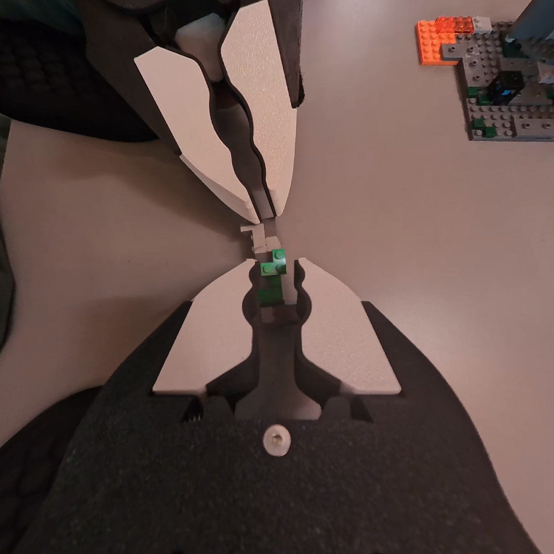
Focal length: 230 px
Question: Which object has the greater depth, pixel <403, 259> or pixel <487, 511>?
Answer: Pixel <403, 259>.

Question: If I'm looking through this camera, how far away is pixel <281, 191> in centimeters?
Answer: 14 centimetres.

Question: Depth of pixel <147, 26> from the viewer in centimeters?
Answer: 10 centimetres.

